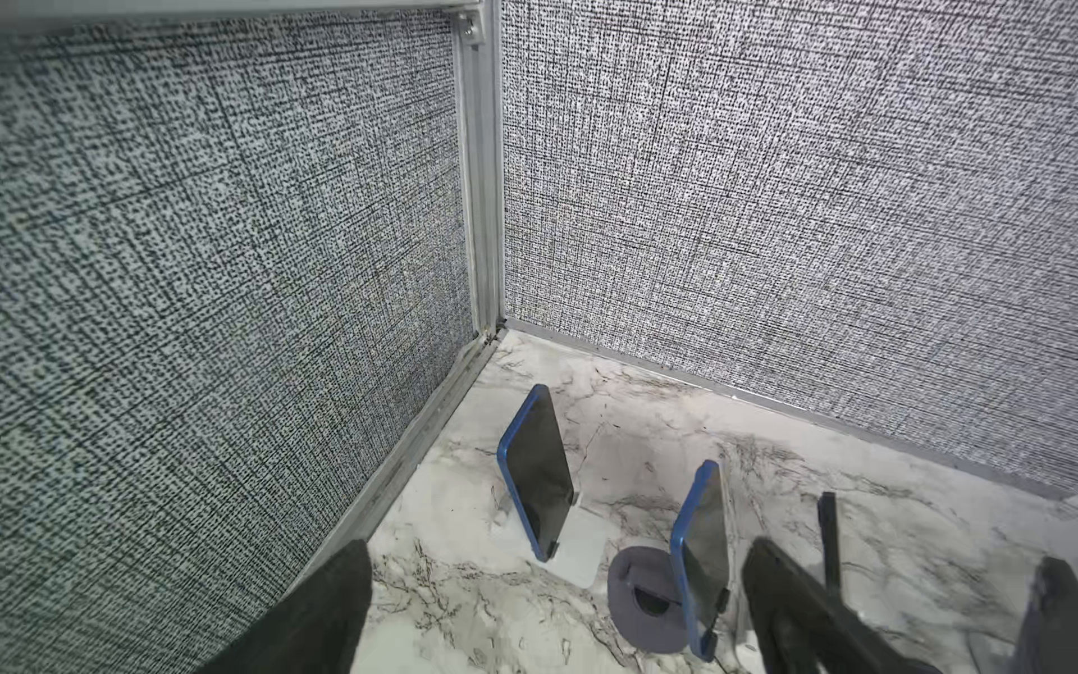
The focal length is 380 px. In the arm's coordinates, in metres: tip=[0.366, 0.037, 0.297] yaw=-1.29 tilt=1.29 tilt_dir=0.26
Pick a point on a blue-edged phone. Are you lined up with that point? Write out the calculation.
Blue-edged phone: at (533, 461)
Where the gripper would land if lowered straight down: below the image
Gap right in the image ≈ 0.000 m
Gap up in the image ≈ 0.123 m
Image right, in the arm's axes = (cos(yaw), sin(yaw)) = (cos(-1.29), sin(-1.29)) = (0.277, -0.961)
Image up, in the arm's axes = (-sin(yaw), cos(yaw)) = (0.961, 0.277)
Move = gap right × image right + gap up × image up = 0.000 × (0.277, -0.961) + 0.123 × (0.961, 0.277) = (0.118, 0.034) m
Goal = tip + move = (0.366, 0.037) + (0.118, 0.034) = (0.484, 0.071) m
Length of the move = √(0.118² + 0.034²) = 0.123 m
Lined up (within 0.02 m)? 0.123 ≥ 0.02, so no
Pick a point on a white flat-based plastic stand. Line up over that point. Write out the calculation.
White flat-based plastic stand: at (585, 534)
Where the gripper would land if lowered straight down: below the image
Gap right in the image ≈ 0.061 m
Gap up in the image ≈ 0.125 m
Image right, in the arm's axes = (cos(yaw), sin(yaw)) = (cos(-1.29), sin(-1.29)) = (0.277, -0.961)
Image up, in the arm's axes = (-sin(yaw), cos(yaw)) = (0.961, 0.277)
Move = gap right × image right + gap up × image up = 0.061 × (0.277, -0.961) + 0.125 × (0.961, 0.277) = (0.137, -0.024) m
Goal = tip + move = (0.366, 0.037) + (0.137, -0.024) = (0.503, 0.013) m
Length of the move = √(0.137² + (-0.024)²) = 0.139 m
Already lined up (within 0.02 m)? 0.139 ≥ 0.02, so no
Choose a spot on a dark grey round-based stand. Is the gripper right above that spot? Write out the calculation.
Dark grey round-based stand: at (642, 588)
Where the gripper would land if lowered straight down: below the image
Gap right in the image ≈ 0.106 m
Gap up in the image ≈ 0.077 m
Image right, in the arm's axes = (cos(yaw), sin(yaw)) = (cos(-1.29), sin(-1.29)) = (0.277, -0.961)
Image up, in the arm's axes = (-sin(yaw), cos(yaw)) = (0.961, 0.277)
Move = gap right × image right + gap up × image up = 0.106 × (0.277, -0.961) + 0.077 × (0.961, 0.277) = (0.103, -0.081) m
Goal = tip + move = (0.366, 0.037) + (0.103, -0.081) = (0.469, -0.044) m
Length of the move = √(0.103² + (-0.081)²) = 0.131 m
Lined up (within 0.02 m)? 0.131 ≥ 0.02, so no
